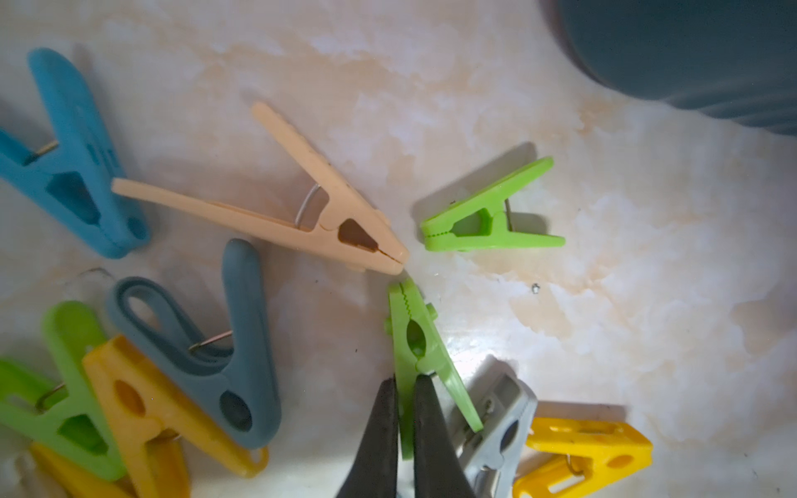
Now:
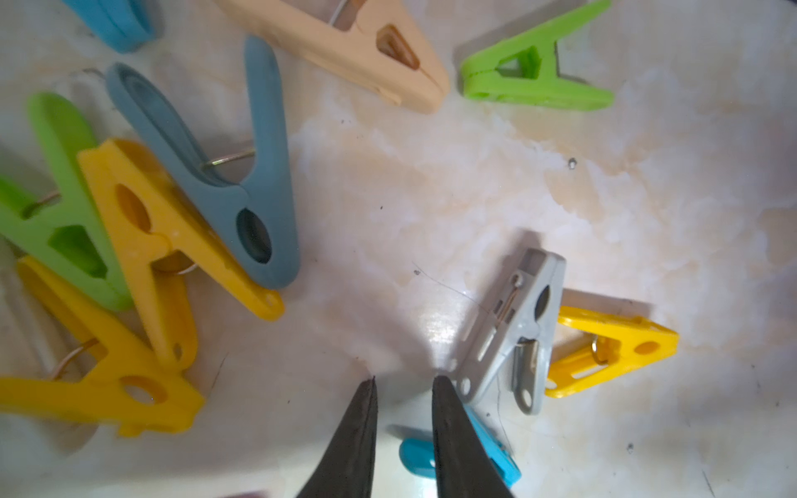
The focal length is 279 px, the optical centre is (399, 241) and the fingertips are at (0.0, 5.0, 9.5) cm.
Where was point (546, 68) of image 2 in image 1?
[497, 224]
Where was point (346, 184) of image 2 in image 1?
[322, 334]
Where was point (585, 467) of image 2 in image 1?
out of view
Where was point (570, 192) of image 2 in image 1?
[536, 314]
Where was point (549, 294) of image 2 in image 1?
[518, 428]
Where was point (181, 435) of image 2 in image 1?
out of view
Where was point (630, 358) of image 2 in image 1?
[604, 473]
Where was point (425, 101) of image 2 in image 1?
[385, 272]
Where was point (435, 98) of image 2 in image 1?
[393, 269]
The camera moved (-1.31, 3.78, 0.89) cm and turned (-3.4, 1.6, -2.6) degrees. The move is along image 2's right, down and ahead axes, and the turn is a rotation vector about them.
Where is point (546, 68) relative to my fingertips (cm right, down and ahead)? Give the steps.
Match in image 1: (497, 224)
Lens distortion: small
Without the rotation = (497, 224) rotated by (3.4, -1.6, 2.6) degrees = (490, 212)
Shift in y = 212 − 68 = 144 px
Pixels from centre = 212 − 241 = -29 px
Depth = (focal length × move down − pixels from centre × move ahead) / shift = (279 × 3.78 − (-29) × 0.89) / 144 = (1054.62 − (-25.81)) / 144 = 1080.43 / 144 = 7.5 cm
Right of the camera ≈ 3.9 cm
Down from the camera ≈ -4.4 cm
Offset = (right, down, depth) − fingertips = (3.9, -4.4, 7.5) − (0.0, 5.0, 9.5) = (3.9, -9.4, -2.0) cm
Between the fingers? no
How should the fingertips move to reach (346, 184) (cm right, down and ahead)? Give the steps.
Match in image 1: (322, 334)
Lens distortion: small, but non-square pixels can throw off triangulation
Estimated depth ≈ 8.3 cm
Right of the camera = (x − centre x) × depth / focal length = (346 − 399) × 8.3 / 279 = -1.6 cm
Down from the camera = (y − centre y) × depth / focal length = (184 − 241) × 8.3 / 279 = -1.7 cm
Offset = (right, down, depth) − fingertips = (-1.6, -1.7, 8.3) − (0.0, 5.0, 9.5) = (-1.6, -6.7, -1.2) cm
Between the fingers? no
